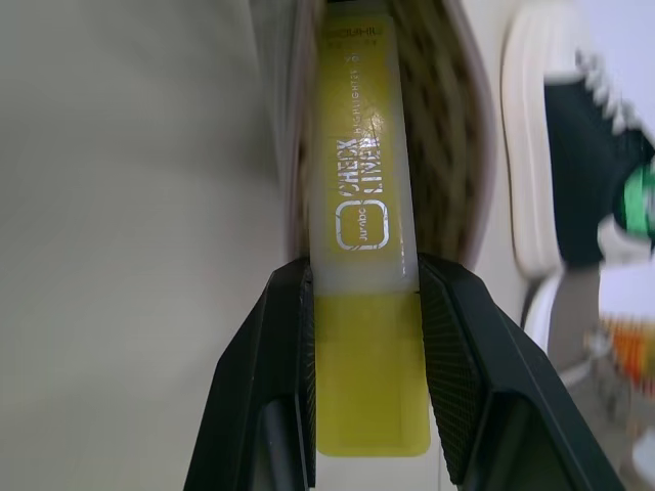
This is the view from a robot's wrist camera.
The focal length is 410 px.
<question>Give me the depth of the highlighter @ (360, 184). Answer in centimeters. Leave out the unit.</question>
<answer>9.6</answer>
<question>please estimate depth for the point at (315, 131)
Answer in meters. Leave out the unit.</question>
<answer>0.100</answer>
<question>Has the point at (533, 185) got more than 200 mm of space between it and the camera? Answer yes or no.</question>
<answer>yes</answer>
